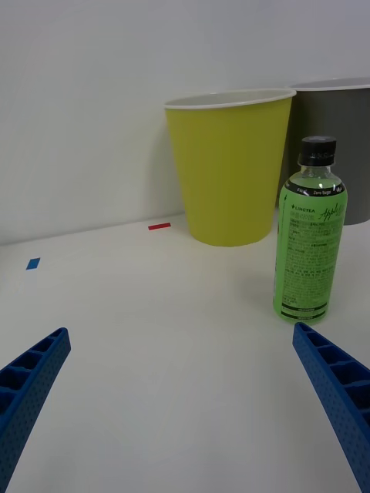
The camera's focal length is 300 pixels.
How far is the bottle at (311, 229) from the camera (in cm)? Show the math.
True size ≈ 5.9 cm
Endpoints: (278, 227), (340, 231)
Size in pixels = sqrt((340 - 278)^2 + (231 - 227)^2) = 62 px
Distance = focal length * true size / size in pixels = 300 * 5.9 / 62 = 28.5 cm
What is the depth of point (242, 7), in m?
0.506
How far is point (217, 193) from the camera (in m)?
0.473
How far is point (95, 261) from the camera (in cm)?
53.0
